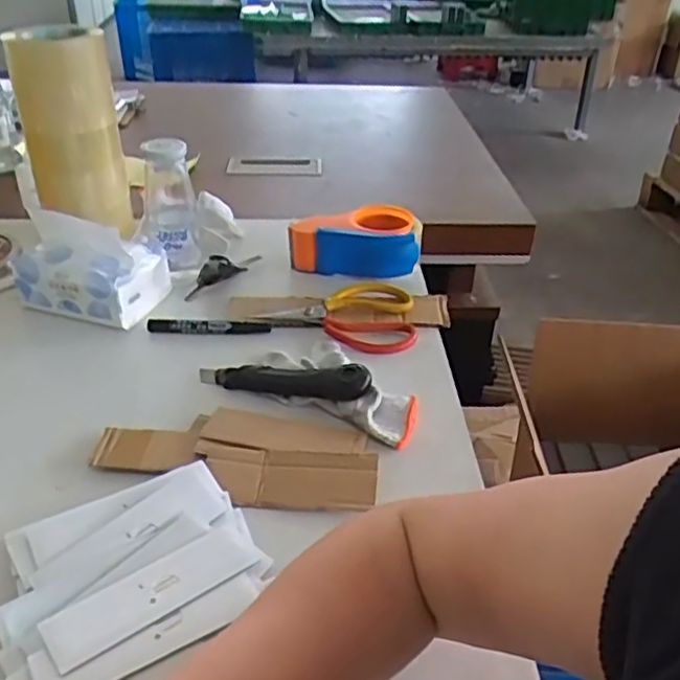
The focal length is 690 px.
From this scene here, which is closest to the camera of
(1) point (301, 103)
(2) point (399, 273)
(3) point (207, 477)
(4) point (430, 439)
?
(3) point (207, 477)

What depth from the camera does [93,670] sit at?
0.400 m

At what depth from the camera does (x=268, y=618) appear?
0.327m

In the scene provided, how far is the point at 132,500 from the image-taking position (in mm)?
518

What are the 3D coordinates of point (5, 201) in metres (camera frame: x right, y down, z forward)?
(-0.508, -0.211, 1.049)

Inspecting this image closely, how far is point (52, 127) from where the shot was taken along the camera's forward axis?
810mm

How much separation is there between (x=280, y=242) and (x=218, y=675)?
62.3 cm

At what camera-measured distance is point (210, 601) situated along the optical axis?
17.38 inches

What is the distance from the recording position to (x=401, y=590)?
37.4cm

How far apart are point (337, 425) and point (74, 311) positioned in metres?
0.319

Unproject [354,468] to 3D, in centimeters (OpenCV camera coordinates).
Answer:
(1.1, 10.3, 55.5)

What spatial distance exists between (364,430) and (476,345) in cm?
59.0

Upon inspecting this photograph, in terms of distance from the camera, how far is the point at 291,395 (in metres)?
0.638

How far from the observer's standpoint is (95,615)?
43.0 centimetres

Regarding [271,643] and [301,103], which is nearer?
[271,643]

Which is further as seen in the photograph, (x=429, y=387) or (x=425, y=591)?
(x=429, y=387)

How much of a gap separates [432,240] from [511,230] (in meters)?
0.116

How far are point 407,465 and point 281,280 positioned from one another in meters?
0.327

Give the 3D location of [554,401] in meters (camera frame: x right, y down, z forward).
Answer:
(0.291, 0.083, 0.933)

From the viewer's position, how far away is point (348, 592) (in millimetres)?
349

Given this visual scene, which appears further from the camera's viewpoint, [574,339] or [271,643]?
[574,339]

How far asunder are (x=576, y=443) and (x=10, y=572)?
28.69 inches

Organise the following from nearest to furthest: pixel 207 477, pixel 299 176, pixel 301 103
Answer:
pixel 207 477 → pixel 299 176 → pixel 301 103
